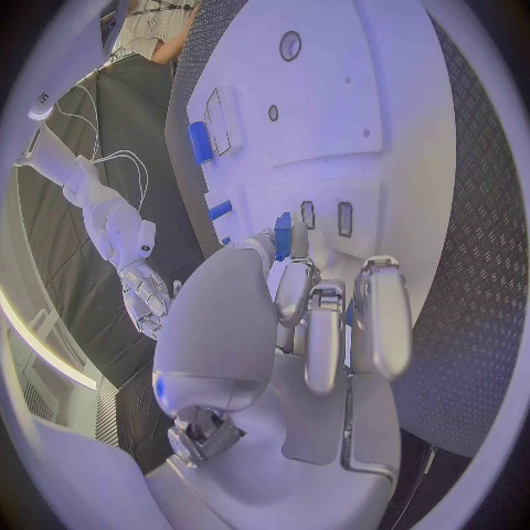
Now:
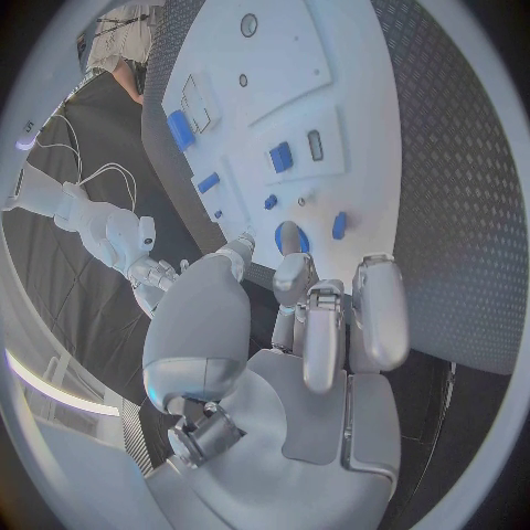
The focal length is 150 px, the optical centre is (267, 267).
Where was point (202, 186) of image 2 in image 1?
[213, 212]
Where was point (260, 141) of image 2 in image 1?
[282, 189]
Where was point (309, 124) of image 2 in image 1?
[343, 193]
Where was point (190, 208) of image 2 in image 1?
[201, 219]
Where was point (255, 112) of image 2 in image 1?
[282, 155]
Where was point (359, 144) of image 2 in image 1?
[395, 234]
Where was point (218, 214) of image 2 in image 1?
[226, 241]
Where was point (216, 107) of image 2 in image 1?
[240, 133]
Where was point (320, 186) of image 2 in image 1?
[340, 260]
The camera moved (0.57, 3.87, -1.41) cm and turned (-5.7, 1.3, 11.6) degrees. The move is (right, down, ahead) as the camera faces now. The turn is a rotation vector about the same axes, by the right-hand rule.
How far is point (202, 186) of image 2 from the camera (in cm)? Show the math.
Same point in image 1: (213, 212)
Lens distortion: too large to triangulate
Depth by eye ~ 21.5 cm
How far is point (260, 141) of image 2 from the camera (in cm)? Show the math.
Same point in image 1: (282, 189)
Lens distortion: too large to triangulate
Depth by eye ~ 15.4 cm
